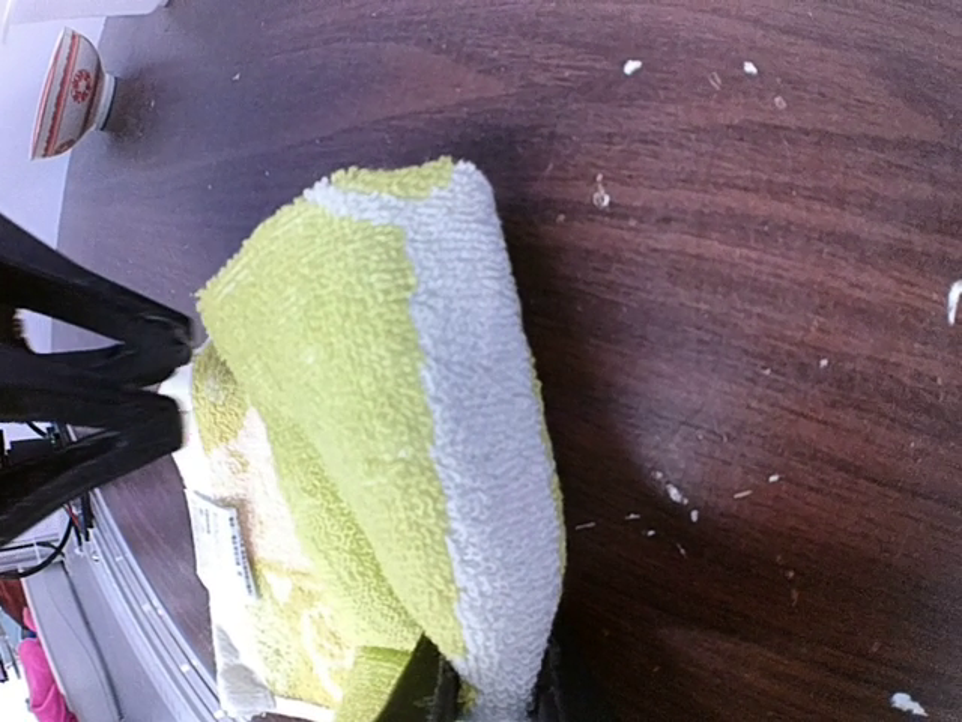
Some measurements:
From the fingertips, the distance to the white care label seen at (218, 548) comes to 8 cm.
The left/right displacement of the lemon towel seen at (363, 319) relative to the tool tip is 2 cm left.
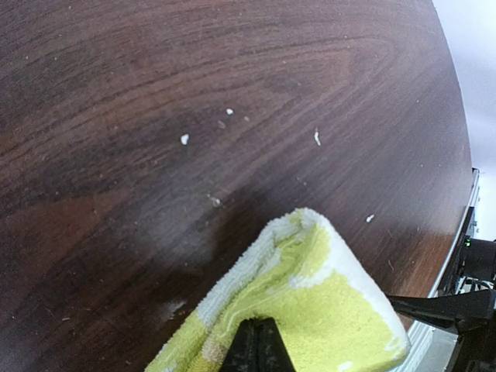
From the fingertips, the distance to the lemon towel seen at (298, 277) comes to 3 cm.
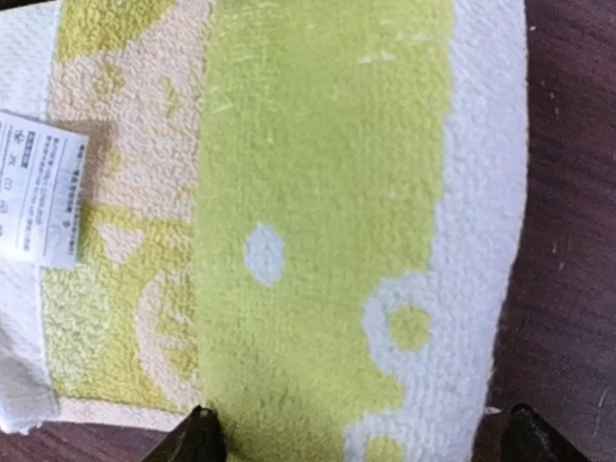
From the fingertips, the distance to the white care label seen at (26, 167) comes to 10 cm.
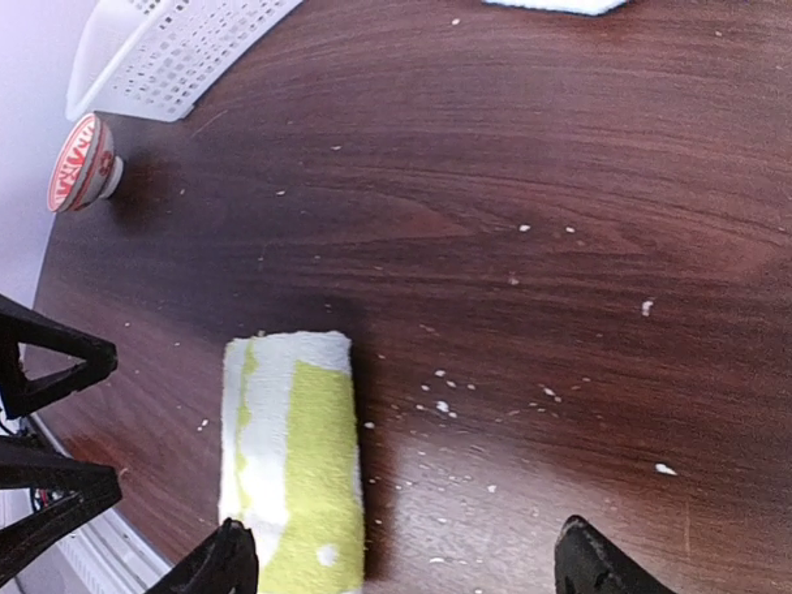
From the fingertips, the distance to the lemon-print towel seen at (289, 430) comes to 11 cm.
